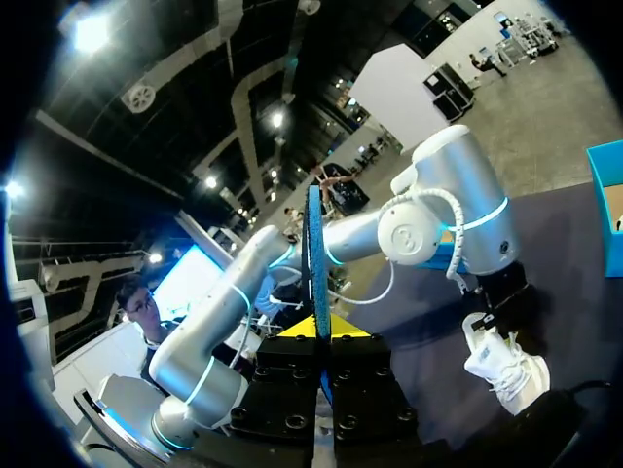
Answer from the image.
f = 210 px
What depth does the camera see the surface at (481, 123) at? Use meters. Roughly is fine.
2.7 m
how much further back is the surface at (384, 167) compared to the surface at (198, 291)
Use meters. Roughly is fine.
4.5 m
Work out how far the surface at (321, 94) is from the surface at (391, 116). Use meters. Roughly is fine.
2.7 m
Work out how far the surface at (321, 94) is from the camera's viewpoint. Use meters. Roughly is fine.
6.0 m
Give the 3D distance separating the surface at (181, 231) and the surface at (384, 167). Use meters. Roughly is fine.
7.2 m
